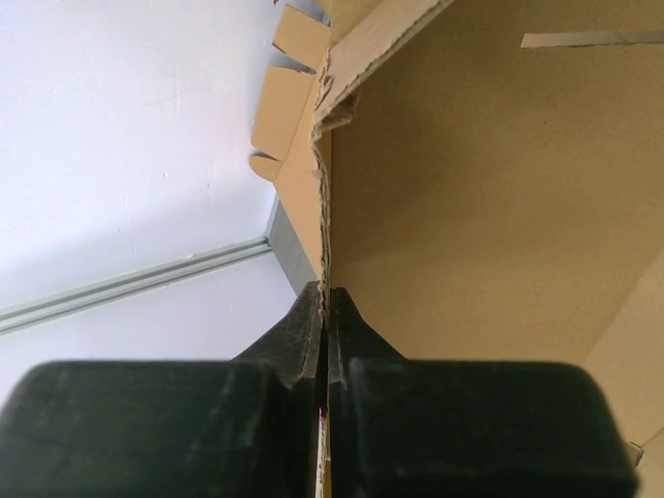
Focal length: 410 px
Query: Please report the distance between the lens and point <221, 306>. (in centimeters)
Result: 76.2 centimetres
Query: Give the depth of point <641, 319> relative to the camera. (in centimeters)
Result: 25.1 centimetres
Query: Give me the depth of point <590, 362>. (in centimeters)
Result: 27.5 centimetres
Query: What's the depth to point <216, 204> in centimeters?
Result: 68.3 centimetres
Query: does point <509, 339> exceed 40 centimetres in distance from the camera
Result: No
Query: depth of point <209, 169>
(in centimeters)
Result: 60.5 centimetres
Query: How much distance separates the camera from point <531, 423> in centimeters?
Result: 3.2 centimetres
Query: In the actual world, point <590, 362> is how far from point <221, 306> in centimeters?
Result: 62.2 centimetres
